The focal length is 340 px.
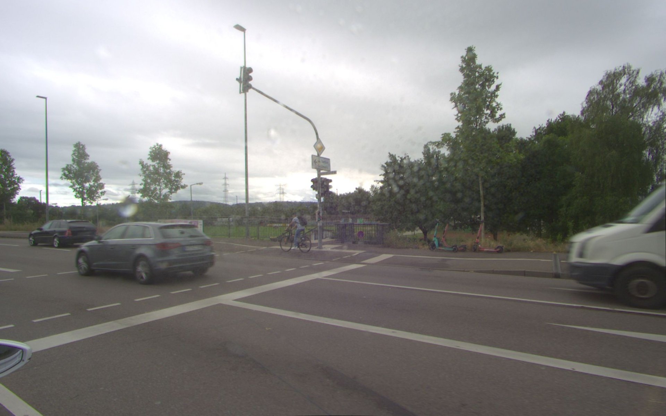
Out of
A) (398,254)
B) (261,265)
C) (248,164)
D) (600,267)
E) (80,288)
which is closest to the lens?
(600,267)

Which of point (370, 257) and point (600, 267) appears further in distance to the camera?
point (370, 257)

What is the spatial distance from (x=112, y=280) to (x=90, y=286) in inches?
28.6

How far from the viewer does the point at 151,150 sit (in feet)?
86.8

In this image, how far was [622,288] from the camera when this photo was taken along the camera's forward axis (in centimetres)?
583

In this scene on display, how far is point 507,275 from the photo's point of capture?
913 centimetres

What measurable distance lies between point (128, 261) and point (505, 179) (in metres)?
35.7

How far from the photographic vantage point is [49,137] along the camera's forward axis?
3238 centimetres

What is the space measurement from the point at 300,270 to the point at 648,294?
755 cm

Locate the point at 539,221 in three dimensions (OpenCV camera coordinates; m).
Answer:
(25.43, 0.84, 42.02)

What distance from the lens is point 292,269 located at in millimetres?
10142

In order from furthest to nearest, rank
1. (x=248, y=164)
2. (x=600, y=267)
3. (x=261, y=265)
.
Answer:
(x=248, y=164)
(x=261, y=265)
(x=600, y=267)

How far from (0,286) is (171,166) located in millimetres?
19960

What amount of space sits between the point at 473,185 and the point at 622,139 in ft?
41.9

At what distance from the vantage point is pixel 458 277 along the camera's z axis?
344 inches

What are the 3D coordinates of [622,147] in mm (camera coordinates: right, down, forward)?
(25390, -5649, 29968)

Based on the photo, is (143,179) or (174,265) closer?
(174,265)

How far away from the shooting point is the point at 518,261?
10.7 meters

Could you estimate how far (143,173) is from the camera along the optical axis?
2597 cm

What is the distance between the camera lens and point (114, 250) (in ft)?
27.7

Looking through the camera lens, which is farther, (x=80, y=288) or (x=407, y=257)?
(x=407, y=257)

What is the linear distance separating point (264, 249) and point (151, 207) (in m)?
14.6

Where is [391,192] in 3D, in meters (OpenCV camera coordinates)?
(6.94, -2.51, 40.97)
